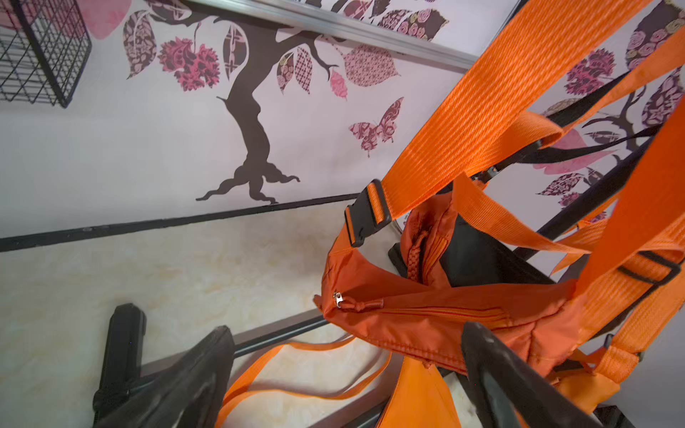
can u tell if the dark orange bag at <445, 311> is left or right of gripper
right
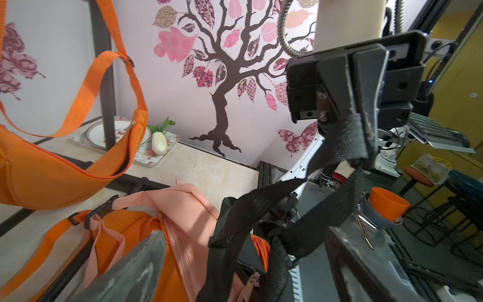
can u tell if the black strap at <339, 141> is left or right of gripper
right
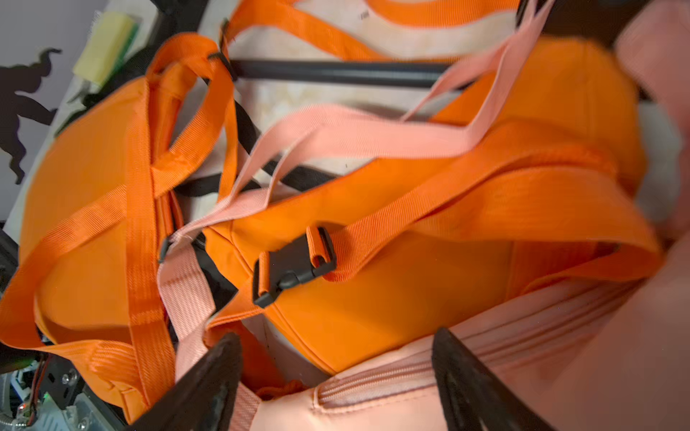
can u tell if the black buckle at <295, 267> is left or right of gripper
left
